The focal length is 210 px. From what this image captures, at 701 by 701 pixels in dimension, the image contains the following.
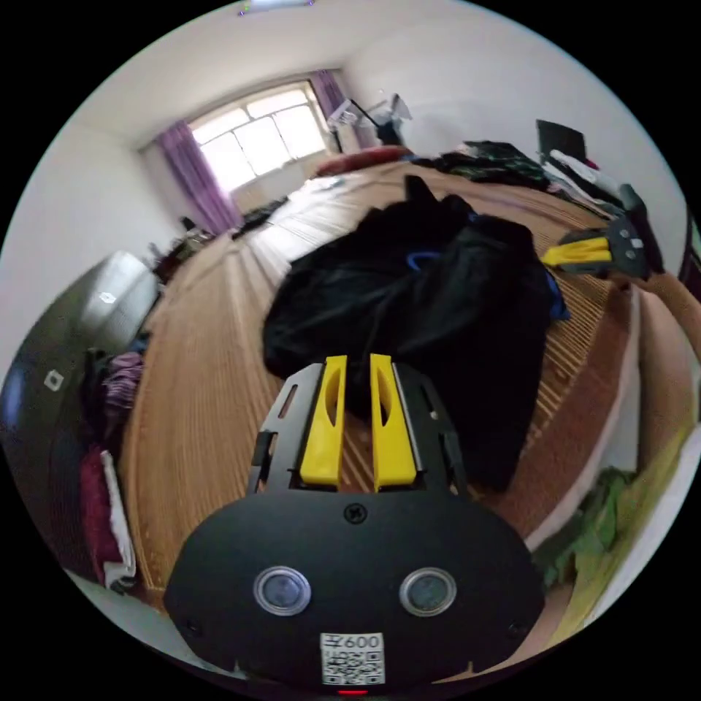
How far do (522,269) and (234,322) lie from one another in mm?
620

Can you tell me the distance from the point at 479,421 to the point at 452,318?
13.0 centimetres

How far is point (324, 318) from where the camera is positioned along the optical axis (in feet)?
1.055

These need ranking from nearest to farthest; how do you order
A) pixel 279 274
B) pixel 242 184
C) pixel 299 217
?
pixel 279 274
pixel 299 217
pixel 242 184

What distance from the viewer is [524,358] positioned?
0.196m

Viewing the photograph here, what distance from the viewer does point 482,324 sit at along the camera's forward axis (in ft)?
0.724

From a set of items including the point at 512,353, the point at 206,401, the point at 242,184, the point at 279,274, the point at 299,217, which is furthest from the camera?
the point at 242,184

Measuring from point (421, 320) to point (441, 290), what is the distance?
0.055 m

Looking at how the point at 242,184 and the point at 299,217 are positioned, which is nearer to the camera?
the point at 299,217

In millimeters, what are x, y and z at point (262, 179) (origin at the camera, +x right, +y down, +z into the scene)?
(-2075, -4049, 3427)

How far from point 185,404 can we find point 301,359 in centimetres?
33.4

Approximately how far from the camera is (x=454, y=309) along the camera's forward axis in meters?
0.244

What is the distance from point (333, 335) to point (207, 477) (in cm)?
32.2

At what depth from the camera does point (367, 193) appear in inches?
31.96

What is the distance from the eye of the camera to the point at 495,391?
0.202m

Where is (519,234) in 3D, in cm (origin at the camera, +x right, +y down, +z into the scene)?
(27.0, -19.8, 23.1)

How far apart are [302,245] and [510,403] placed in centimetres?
69.8

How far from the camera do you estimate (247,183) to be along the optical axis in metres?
3.334

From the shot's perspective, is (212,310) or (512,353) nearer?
(512,353)

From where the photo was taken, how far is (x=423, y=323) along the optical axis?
26.6 centimetres

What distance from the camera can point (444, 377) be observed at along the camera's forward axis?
23.4cm

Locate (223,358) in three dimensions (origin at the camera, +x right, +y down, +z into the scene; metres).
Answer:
(-0.299, 0.004, 0.421)

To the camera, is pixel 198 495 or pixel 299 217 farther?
pixel 299 217
